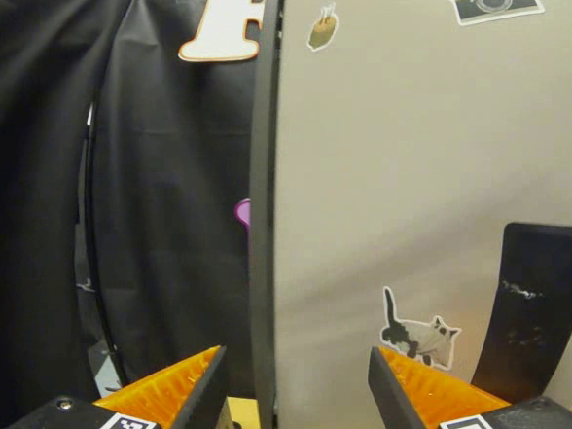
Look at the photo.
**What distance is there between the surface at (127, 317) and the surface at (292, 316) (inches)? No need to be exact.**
Estimated: 21 inches.

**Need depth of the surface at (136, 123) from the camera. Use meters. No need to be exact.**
About 0.61 meters from the camera.

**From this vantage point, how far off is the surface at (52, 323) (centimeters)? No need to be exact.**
Depth: 46 centimeters.

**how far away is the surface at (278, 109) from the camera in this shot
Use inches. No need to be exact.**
I'd estimate 10 inches.

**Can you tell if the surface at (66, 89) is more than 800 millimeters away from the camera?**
Nope

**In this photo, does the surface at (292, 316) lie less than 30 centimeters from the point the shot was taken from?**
Yep

